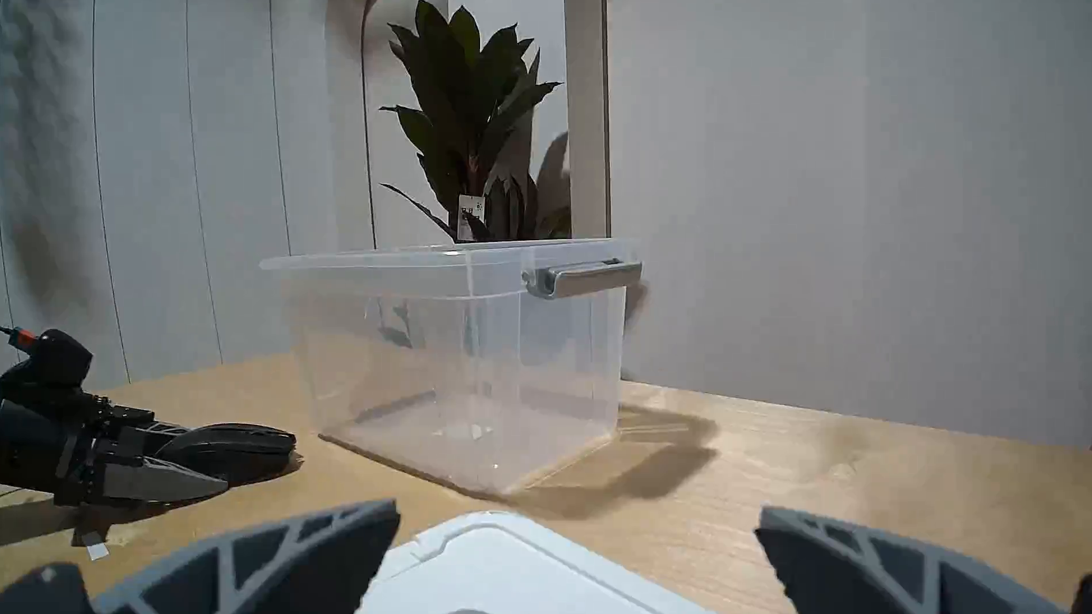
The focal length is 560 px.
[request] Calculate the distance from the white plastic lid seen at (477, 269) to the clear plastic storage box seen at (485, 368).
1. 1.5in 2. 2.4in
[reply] 2
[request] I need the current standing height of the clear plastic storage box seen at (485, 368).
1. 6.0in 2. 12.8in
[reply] 1
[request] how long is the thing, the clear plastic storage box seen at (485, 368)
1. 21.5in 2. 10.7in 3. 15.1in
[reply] 2
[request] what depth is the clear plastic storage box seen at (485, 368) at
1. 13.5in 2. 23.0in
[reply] 1
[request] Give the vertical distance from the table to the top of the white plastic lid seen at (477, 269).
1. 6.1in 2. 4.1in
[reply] 1
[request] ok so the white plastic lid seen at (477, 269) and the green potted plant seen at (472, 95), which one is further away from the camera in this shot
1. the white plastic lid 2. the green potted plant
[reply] 2
